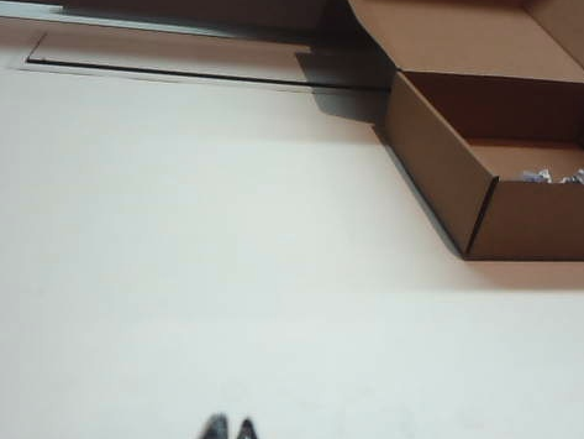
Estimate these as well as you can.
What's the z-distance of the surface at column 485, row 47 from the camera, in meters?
The depth is 0.548 m.

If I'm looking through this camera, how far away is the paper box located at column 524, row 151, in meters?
Its depth is about 0.522 m.

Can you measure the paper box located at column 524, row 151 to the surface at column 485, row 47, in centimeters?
It's about 11.1 cm.

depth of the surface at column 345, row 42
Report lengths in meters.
It's about 0.712 m away.

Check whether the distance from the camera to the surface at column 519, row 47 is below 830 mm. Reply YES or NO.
YES

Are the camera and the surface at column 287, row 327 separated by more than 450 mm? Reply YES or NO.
NO

